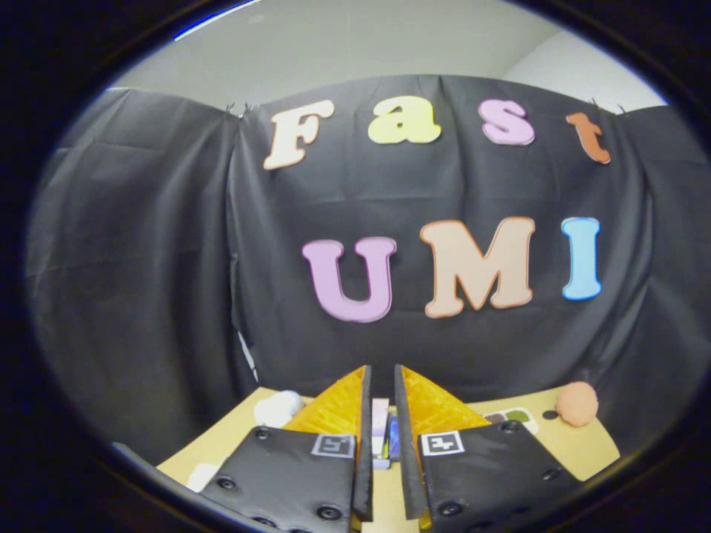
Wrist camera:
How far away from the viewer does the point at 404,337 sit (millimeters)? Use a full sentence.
The depth of the point at 404,337 is 733 mm.
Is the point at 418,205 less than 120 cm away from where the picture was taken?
Yes.
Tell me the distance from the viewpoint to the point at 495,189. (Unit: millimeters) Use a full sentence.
The range from the camera to the point at 495,189 is 609 mm.
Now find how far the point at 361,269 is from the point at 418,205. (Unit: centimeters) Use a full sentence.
As the crow flies, the point at 418,205 to the point at 361,269 is 28 cm.
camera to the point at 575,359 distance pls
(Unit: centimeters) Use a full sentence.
The point at 575,359 is at a depth of 54 cm.
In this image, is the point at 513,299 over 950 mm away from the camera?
No.
